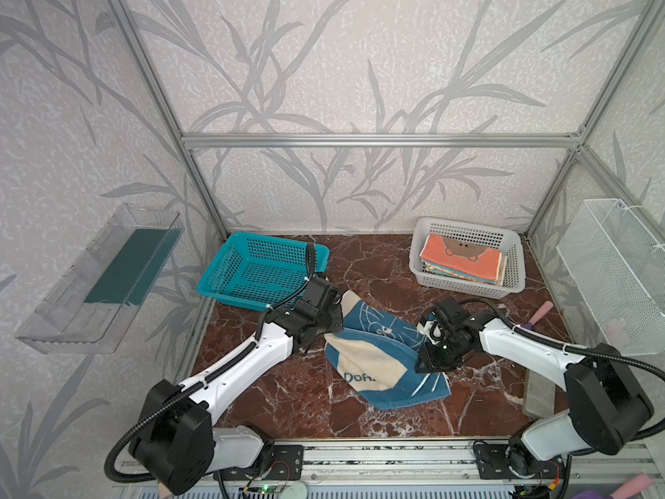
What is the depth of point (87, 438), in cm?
66.7
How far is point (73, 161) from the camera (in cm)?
63.6
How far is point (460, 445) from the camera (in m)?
0.80
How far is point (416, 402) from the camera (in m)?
0.84
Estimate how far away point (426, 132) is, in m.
0.98
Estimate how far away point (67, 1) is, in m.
0.62
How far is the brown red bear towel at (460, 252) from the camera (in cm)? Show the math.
Real size: about 27.9 cm
Endpoints: (420, 239), (501, 265)
Apparent size = sqrt((501 - 420)^2 + (265 - 239)^2) = 85 px
Focal length: about 320 px
Distance from the camera = focal length * real size / apparent size = 320 * 27.9 / 85 = 105.0 cm
